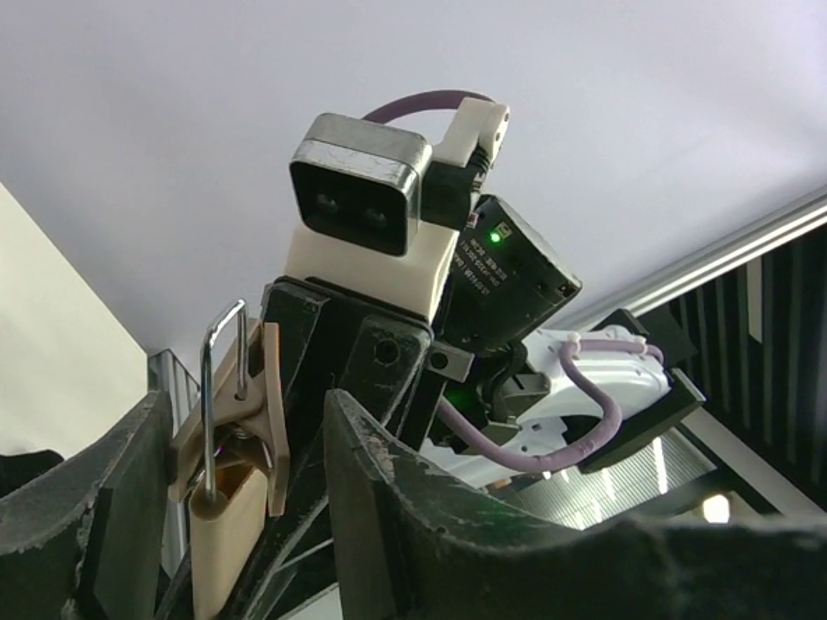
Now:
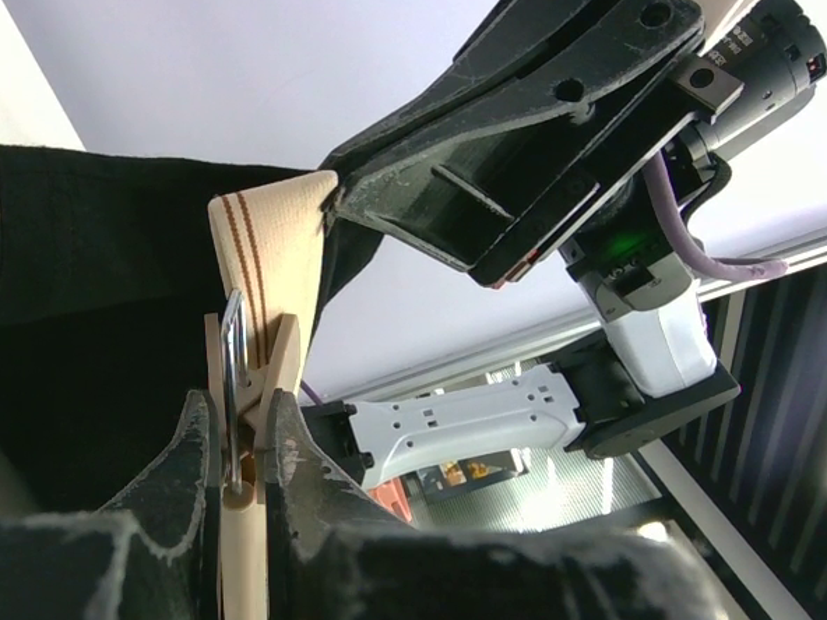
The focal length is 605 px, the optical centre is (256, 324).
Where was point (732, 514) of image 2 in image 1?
[795, 477]
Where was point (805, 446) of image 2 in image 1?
out of view
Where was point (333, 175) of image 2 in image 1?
moved
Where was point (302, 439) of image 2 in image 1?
on the gripper
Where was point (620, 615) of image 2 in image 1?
on the gripper
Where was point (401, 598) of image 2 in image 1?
on the gripper
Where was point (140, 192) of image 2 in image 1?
moved
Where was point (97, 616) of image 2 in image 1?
on the gripper
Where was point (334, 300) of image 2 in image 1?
hidden
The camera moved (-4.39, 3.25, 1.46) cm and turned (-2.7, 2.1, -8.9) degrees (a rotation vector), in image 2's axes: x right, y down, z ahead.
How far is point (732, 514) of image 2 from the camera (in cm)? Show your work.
In image 1: (795, 477)
Lens distortion: small
Corrected for the turn = (795, 477) rotated by (2.7, -2.1, 8.9) degrees = (723, 519)
Shift in x = 723 - 732 = -9 px, too small to triangulate
Depth by eye ≈ 338.9 cm
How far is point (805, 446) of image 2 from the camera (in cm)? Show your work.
In image 1: out of view, so can't triangulate
Depth by eye ≈ 277.0 cm
